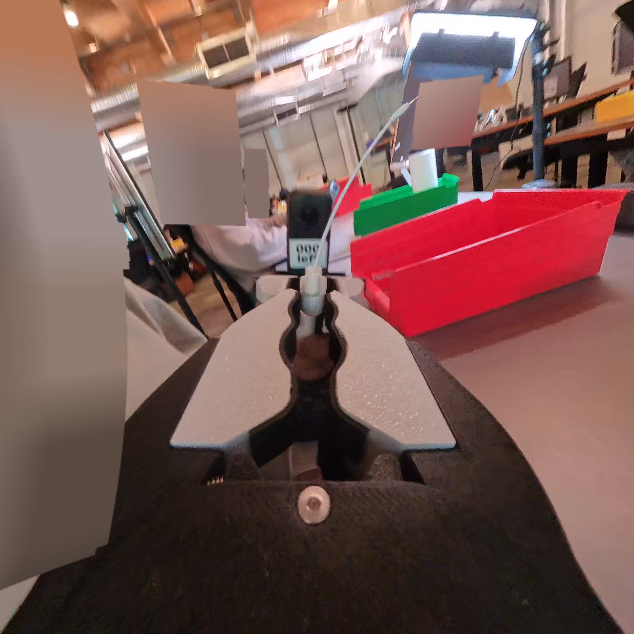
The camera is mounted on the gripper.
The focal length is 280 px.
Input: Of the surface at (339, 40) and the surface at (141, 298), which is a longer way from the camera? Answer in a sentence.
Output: The surface at (339, 40) lies farther out.
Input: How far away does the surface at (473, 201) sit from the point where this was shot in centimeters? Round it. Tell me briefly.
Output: Roughly 50 centimetres.
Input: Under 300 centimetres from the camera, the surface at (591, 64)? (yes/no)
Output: no
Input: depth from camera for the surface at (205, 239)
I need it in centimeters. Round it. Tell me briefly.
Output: Estimated at 100 centimetres.
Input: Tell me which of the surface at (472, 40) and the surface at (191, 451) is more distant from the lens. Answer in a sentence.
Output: That would be the surface at (472, 40).
